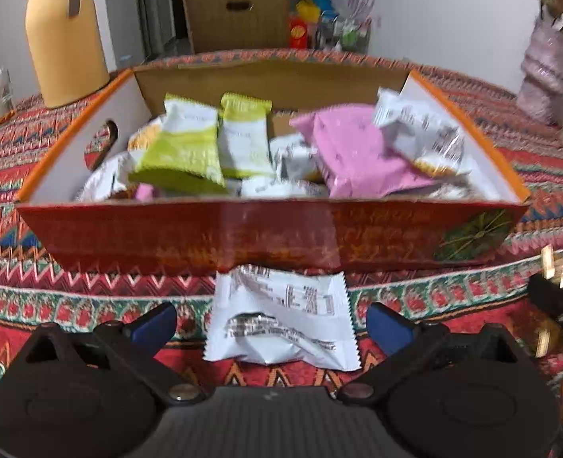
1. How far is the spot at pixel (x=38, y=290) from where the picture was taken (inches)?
6.3in
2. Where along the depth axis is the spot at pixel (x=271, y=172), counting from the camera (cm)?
21.2cm
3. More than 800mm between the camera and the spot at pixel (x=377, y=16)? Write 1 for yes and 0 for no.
1
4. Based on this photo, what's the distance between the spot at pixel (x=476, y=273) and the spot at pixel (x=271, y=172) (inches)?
6.8in
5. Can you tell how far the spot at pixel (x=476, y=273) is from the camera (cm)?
18.7cm
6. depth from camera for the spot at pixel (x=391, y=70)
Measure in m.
0.287m
